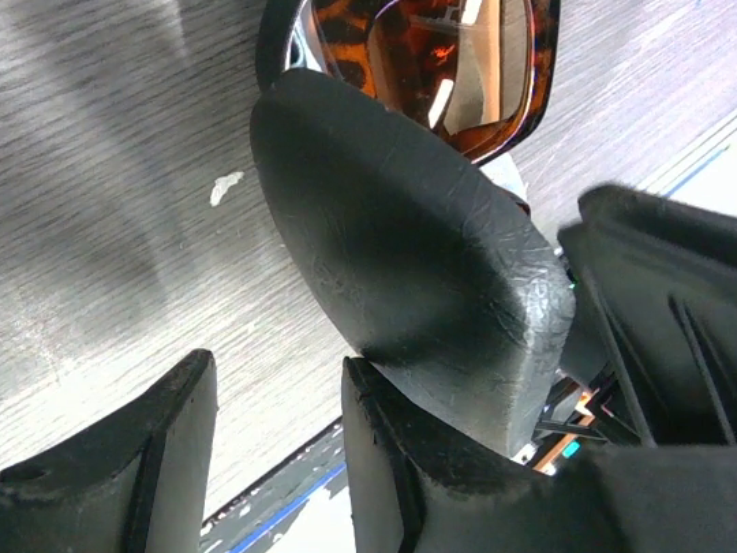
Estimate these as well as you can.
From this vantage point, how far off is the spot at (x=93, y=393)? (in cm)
Depth: 14.9 cm.

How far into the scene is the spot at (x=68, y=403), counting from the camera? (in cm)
Roughly 14.4 cm from the viewpoint.

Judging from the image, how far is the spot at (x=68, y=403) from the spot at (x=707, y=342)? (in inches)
Around 7.2 in.

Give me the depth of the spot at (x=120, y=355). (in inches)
The depth is 5.8 in.

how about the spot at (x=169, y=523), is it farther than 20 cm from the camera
no

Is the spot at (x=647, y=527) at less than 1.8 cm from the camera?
no

